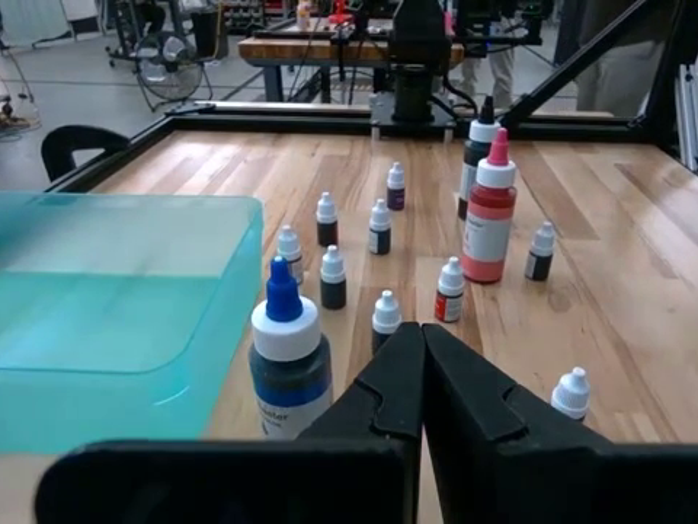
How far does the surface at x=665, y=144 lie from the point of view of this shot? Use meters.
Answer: 0.662 m
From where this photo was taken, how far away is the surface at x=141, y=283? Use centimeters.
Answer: 38.9 cm
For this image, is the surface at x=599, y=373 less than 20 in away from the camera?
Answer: yes
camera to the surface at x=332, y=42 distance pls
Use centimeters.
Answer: 164.4 cm
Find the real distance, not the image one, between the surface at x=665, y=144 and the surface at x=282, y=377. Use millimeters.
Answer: 720 mm
